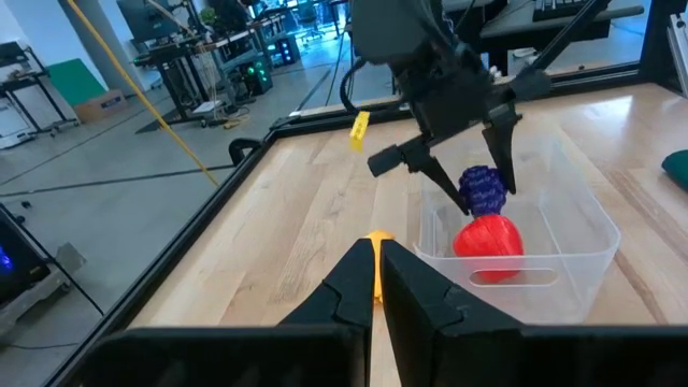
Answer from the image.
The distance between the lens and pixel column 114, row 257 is 218.7 cm.
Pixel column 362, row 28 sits 25.7 cm from the camera.
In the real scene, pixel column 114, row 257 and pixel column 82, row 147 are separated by 354.0 cm, point to point.
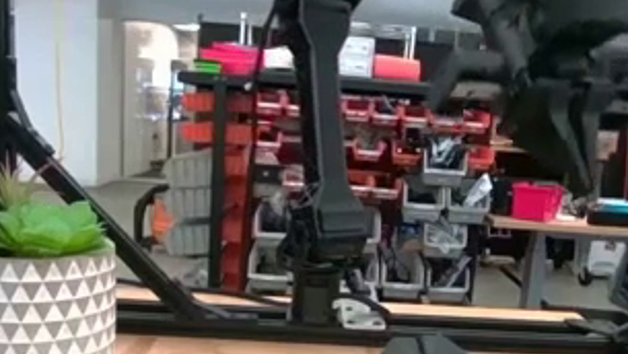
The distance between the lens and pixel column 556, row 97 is 47.2 cm.
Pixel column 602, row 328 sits 81.6 cm from the camera.
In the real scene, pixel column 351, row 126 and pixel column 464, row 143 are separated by 41.5 cm, point to point.
